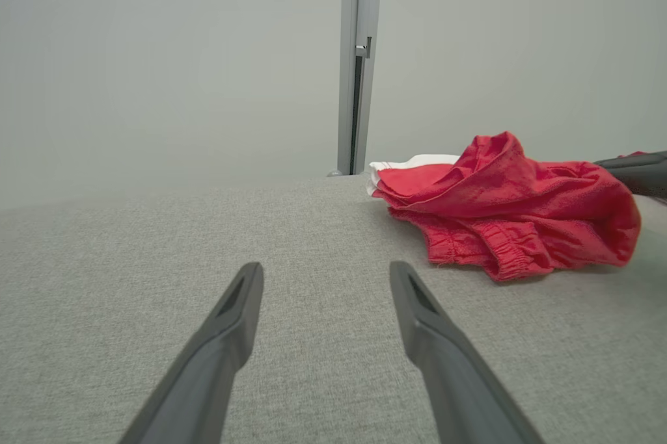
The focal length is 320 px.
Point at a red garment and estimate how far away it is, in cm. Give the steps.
Position in the image: (514, 215)
Edges: (497, 135), (515, 278)
Apparent size = √((515 - 497)² + (278 - 135)²) = 144 px
True size ≈ 10.1 cm
Depth = focal length · true size / apparent size = 320 · 10.1 / 144 = 22.4 cm
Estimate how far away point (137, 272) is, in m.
0.238
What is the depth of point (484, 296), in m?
0.218
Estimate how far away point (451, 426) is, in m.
0.062
